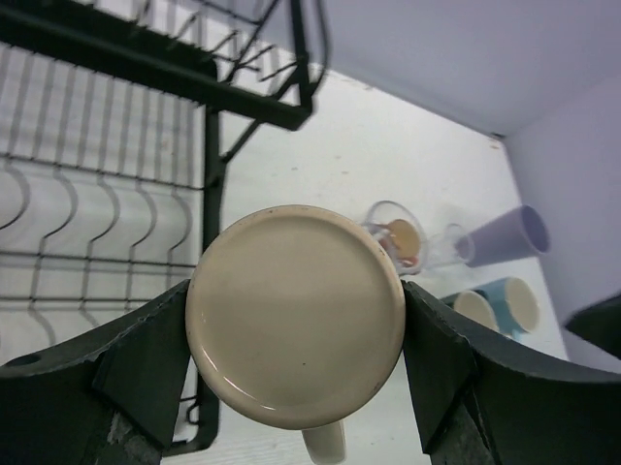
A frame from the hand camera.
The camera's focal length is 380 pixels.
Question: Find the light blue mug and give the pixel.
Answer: x=516, y=303

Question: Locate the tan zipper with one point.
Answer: I can't spot any tan zipper.

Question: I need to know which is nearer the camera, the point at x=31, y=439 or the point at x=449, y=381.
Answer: The point at x=31, y=439 is nearer the lens.

